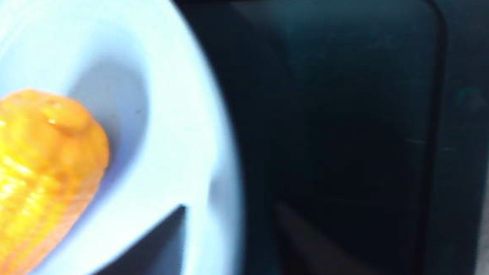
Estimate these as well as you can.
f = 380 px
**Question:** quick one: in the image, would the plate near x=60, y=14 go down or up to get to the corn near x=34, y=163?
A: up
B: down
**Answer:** B

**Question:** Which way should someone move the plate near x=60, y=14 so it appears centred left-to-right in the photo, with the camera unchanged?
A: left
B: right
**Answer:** B

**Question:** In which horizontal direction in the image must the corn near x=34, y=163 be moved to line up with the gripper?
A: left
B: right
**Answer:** B

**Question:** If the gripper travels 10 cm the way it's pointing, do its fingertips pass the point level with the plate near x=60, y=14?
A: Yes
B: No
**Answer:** A

